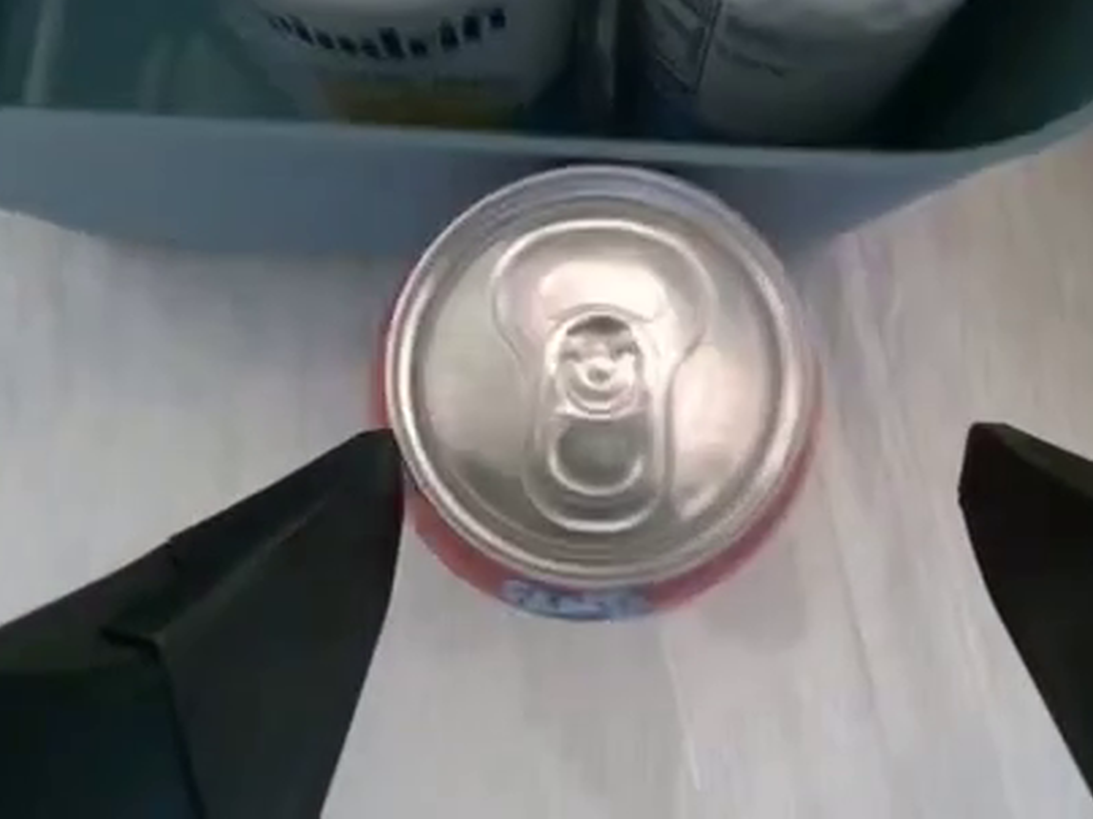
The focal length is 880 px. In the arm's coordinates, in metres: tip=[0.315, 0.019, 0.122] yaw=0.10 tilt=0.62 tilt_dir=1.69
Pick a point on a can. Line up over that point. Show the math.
Can: at (600, 359)
Spot straight below the gripper: (688, 482)
Offset right in the picture ≈ -0.011 m
Offset up in the picture ≈ 0.016 m
Picture right, in the arm's axes = (cos(yaw), sin(yaw)) = (cos(0.10), sin(0.10)) = (0.995, 0.100)
Picture up, in the arm's axes = (-sin(yaw), cos(yaw)) = (-0.100, 0.995)
Move = offset right × picture right + offset up × picture up = -0.011 × (0.995, 0.100) + 0.016 × (-0.100, 0.995) = (-0.013, 0.015) m
Goal = tip + move = (0.315, 0.019) + (-0.013, 0.015) = (0.302, 0.034) m
Length of the move = √((-0.013)² + 0.015²) = 0.01985 m
Lined up already (within 0.02 m)? 0.01985 < 0.02, so yes
